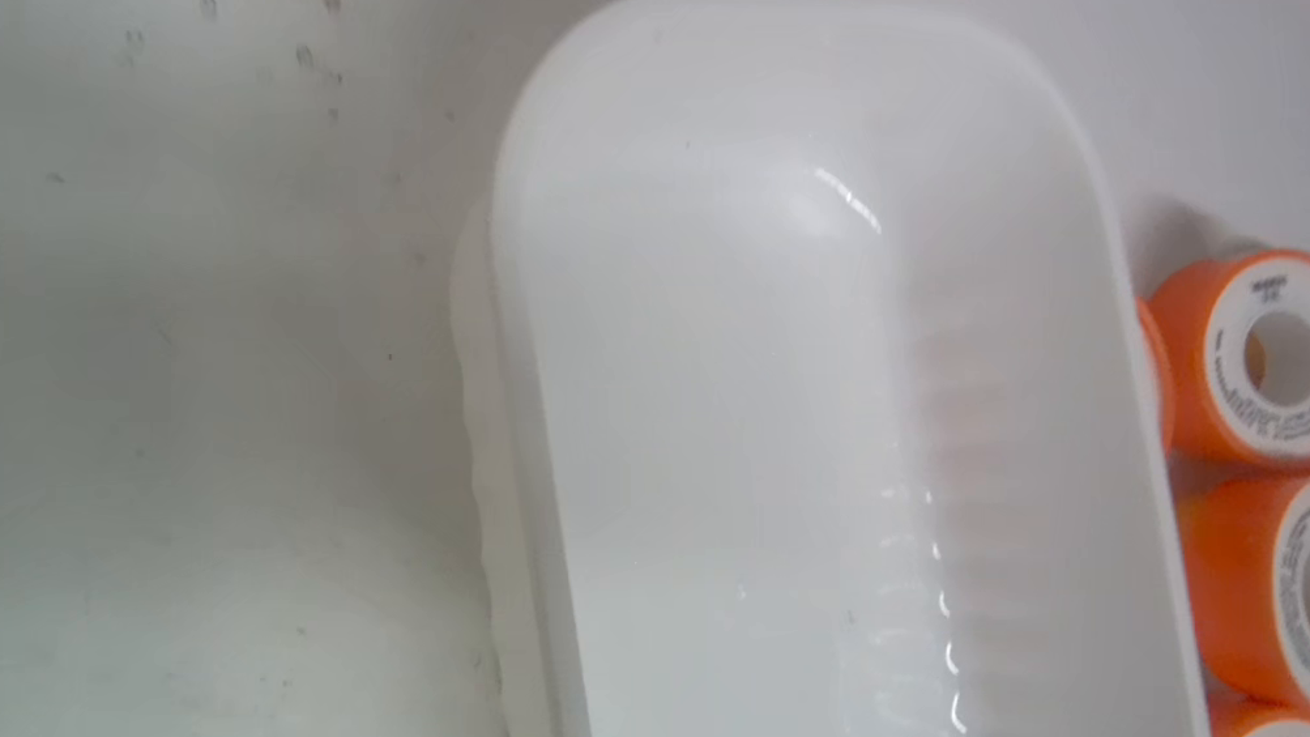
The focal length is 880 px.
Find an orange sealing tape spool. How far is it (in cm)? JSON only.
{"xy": [1272, 345], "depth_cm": 30.8}
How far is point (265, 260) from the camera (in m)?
0.193
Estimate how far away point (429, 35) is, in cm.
21.4
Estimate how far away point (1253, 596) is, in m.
0.275
